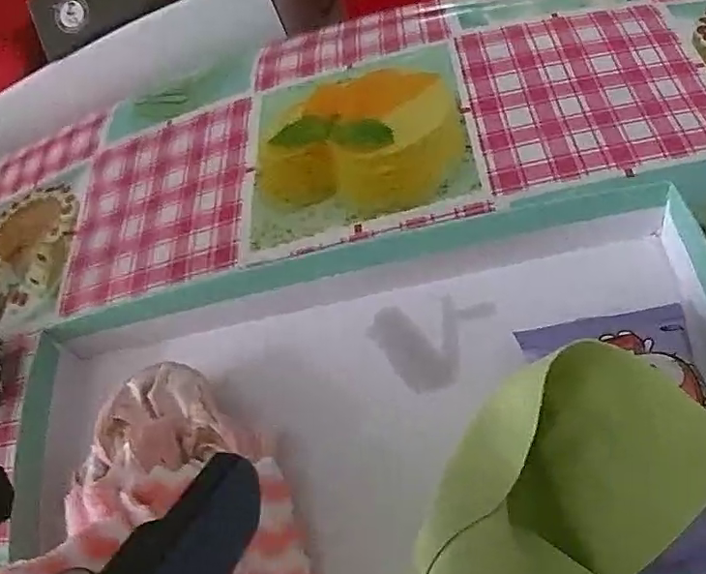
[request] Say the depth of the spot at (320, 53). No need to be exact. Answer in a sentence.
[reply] From the viewpoint of this photo, the spot at (320, 53) is 14 inches away.
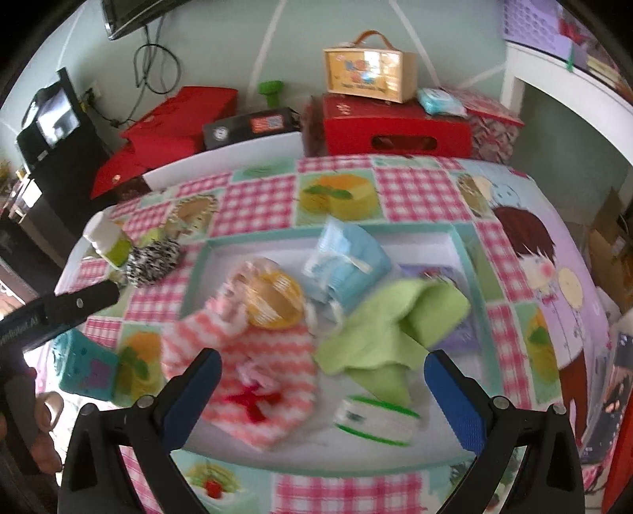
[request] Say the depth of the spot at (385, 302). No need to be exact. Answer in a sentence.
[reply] From the viewpoint of this photo, the spot at (385, 302) is 8 inches away.
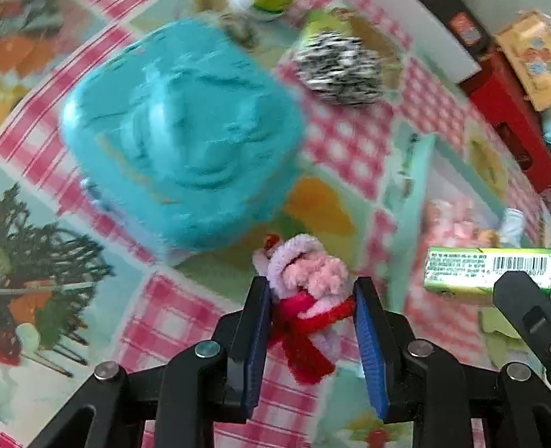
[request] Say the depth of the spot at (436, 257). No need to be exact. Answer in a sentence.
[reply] From the viewpoint of this photo, the spot at (436, 257) is 5 inches away.
